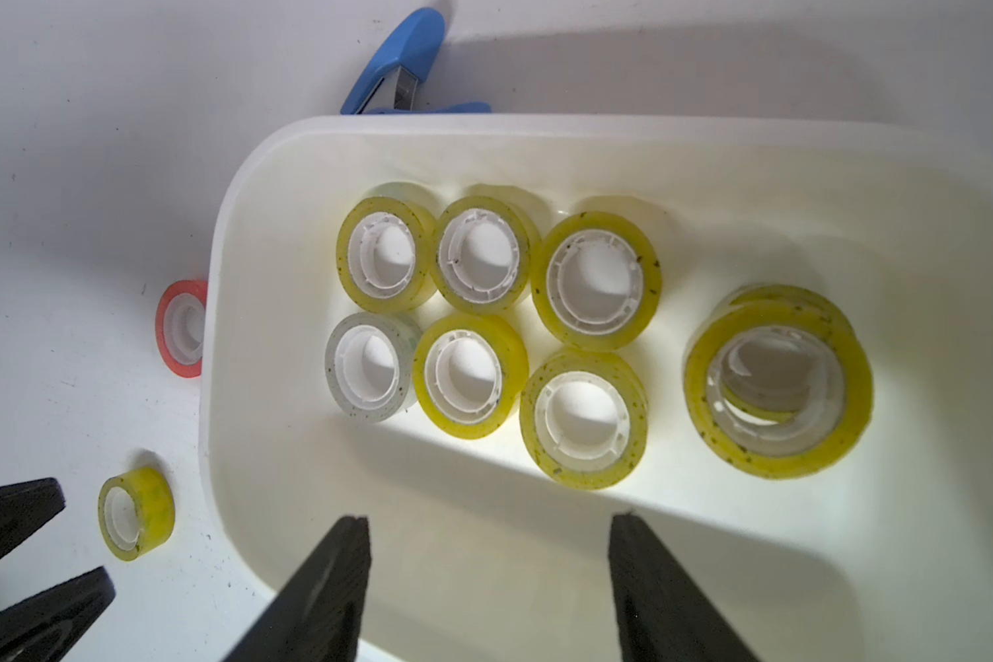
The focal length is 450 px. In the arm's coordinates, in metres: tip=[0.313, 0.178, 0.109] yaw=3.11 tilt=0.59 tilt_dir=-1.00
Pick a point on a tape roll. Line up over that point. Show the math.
Tape roll: pixel (583, 408)
Spot straight below the gripper: (567, 421)
Offset right in the image ≈ 0.006 m
Offset up in the image ≈ 0.004 m
Image right, in the arm's axes = (cos(yaw), sin(yaw)) = (cos(3.11), sin(3.11)) = (-1.000, 0.032)
Image up, in the arm's axes = (-sin(yaw), cos(yaw)) = (-0.032, -1.000)
Move = offset right · image right + offset up · image up = 0.006 · (-1.000, 0.032) + 0.004 · (-0.032, -1.000) = (-0.006, -0.004) m
Goal = tip + move = (0.313, 0.178) + (-0.006, -0.004) = (0.307, 0.174) m
Distance to move = √((-0.006)² + (-0.004)²) = 0.007 m
Already lined up (within 0.02 m)? 0.007 < 0.02, so yes
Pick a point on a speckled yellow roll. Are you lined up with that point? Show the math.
Speckled yellow roll: pixel (472, 353)
Spot straight below the gripper: (567, 421)
Offset right in the image ≈ -0.044 m
Offset up in the image ≈ 0.024 m
Image right, in the arm's axes = (cos(yaw), sin(yaw)) = (cos(3.11), sin(3.11)) = (-1.000, 0.032)
Image up, in the arm's axes = (-sin(yaw), cos(yaw)) = (-0.032, -1.000)
Move = offset right · image right + offset up · image up = -0.044 · (-1.000, 0.032) + 0.024 · (-0.032, -1.000) = (0.043, -0.025) m
Goal = tip + move = (0.313, 0.178) + (0.043, -0.025) = (0.356, 0.153) m
Distance to move = √(0.043² + (-0.025)²) = 0.050 m
Lined up (within 0.02 m)? 0.050 ≥ 0.02, so no
